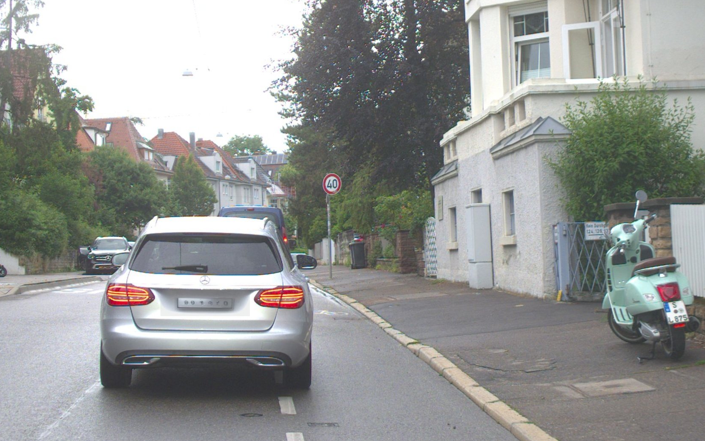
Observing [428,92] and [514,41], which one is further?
[428,92]

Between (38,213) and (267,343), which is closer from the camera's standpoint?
(267,343)

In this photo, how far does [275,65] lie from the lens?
33.4 metres

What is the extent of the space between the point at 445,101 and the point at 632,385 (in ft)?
73.2

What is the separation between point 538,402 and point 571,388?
2.55 ft

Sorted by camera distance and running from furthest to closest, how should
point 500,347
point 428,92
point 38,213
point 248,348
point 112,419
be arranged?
point 38,213 > point 428,92 > point 500,347 > point 248,348 > point 112,419

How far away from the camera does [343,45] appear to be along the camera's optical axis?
3316cm

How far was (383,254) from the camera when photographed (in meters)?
47.9

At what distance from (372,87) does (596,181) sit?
47.2ft

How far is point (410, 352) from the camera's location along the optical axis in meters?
15.9

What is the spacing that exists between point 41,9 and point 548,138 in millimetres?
48568

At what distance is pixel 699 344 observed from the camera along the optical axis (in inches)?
488

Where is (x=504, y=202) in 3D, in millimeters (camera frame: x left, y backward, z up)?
(-2552, -24525, 295)

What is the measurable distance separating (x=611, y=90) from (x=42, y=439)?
13.4 metres

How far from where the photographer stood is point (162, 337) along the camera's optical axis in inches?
438

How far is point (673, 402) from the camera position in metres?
10.4

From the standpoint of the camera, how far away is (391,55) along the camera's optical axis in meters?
34.0

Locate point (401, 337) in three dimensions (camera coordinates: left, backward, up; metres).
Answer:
(-0.59, -17.74, -1.41)

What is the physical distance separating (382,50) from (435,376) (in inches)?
889

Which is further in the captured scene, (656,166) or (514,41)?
(514,41)

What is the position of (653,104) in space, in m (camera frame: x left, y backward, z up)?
(-4.39, -21.37, 1.68)

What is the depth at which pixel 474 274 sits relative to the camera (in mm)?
28358

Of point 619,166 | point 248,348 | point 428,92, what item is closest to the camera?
point 248,348
